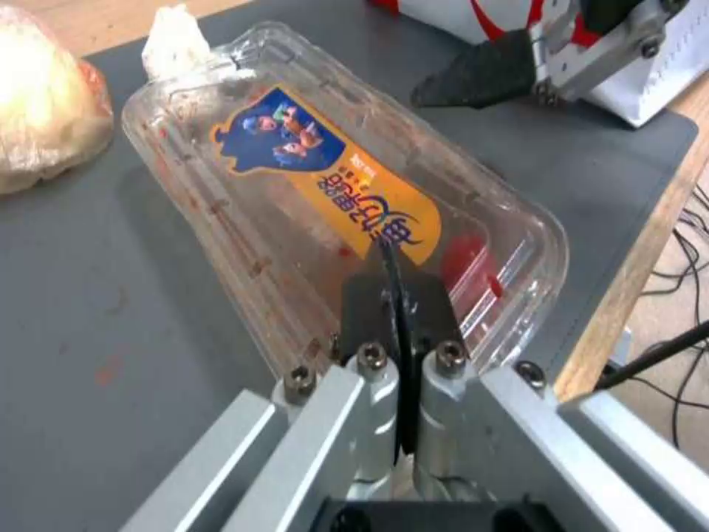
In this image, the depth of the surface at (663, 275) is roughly 116 centimeters.
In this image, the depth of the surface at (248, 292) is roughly 16 centimeters.
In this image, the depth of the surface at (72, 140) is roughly 20 centimeters.
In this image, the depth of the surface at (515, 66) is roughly 17 centimeters.
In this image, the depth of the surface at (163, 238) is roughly 18 centimeters.
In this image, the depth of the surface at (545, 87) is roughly 17 centimeters.
